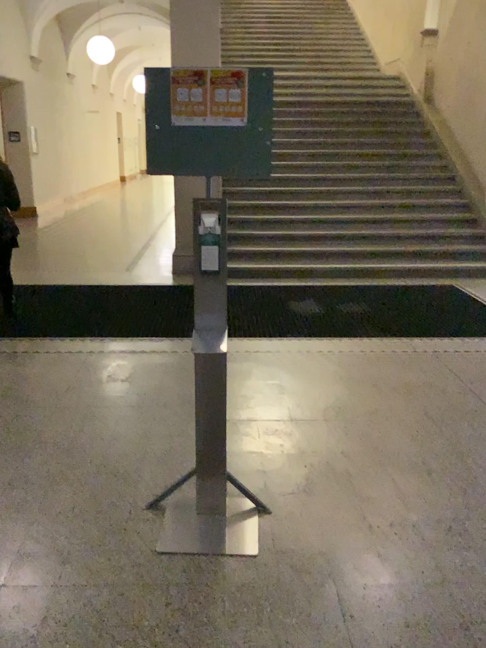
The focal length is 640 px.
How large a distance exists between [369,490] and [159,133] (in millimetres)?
1828

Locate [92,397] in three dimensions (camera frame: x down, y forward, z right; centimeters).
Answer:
(46, 397, -94)

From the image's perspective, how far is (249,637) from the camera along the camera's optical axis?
2064 mm

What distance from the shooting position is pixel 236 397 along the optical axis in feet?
13.2

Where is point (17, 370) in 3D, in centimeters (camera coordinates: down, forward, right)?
(32, 439, -156)

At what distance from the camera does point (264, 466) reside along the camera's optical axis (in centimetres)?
316

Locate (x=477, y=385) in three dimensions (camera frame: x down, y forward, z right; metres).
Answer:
(0.40, 4.25, 1.55)

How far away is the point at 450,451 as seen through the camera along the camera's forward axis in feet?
10.9

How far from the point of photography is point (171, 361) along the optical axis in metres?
4.63

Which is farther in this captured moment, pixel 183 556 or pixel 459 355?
pixel 459 355

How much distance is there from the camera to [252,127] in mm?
2464

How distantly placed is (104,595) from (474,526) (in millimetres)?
1517

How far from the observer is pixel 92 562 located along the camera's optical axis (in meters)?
2.41

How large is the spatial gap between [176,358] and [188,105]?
8.18ft

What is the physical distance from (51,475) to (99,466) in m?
0.23

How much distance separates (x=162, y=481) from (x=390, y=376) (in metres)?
1.98

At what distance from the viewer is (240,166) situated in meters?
2.49

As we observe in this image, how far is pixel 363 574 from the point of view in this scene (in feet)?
7.79

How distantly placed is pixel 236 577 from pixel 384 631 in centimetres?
54
